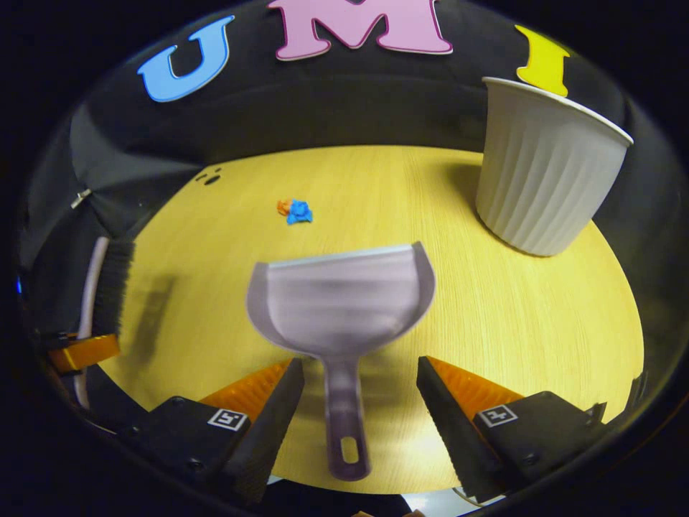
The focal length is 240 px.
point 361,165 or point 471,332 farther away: point 361,165
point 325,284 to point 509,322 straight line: 8.5 inches
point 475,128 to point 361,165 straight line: 12.6 inches
